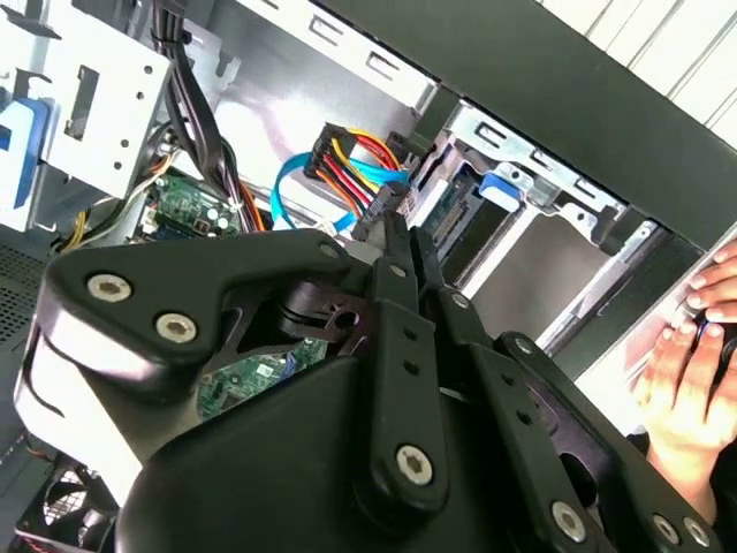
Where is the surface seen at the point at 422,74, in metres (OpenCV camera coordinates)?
(0.019, -0.070, 0.160)

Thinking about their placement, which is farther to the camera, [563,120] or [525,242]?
[525,242]

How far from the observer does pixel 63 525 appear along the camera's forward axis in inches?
12.94

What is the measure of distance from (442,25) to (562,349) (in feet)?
0.48

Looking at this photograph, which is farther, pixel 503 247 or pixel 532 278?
pixel 532 278

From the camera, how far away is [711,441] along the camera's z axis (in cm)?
38.3

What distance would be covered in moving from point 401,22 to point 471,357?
11.4 centimetres

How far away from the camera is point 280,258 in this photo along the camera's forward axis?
0.10m

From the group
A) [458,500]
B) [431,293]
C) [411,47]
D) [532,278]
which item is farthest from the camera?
[532,278]

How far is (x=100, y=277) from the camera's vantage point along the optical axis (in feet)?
0.23

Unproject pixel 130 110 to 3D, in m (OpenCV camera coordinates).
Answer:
(-0.090, -0.062, 0.171)

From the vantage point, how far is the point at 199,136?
21.6 centimetres

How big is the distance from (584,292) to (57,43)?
0.760 feet

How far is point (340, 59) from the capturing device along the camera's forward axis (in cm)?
15.8

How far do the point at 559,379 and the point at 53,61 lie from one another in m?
0.20

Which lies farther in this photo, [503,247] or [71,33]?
[503,247]

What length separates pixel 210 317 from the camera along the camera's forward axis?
7.5 cm

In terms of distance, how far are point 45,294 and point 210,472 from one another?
0.119 ft

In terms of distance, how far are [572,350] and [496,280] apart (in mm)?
123

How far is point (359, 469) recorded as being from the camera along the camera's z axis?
0.209 feet

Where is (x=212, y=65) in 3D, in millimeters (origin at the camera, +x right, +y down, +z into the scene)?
(-88, -119, 258)

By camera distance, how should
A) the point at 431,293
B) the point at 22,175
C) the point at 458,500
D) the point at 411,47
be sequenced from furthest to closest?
the point at 22,175
the point at 411,47
the point at 431,293
the point at 458,500

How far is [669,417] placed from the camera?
1.286 ft
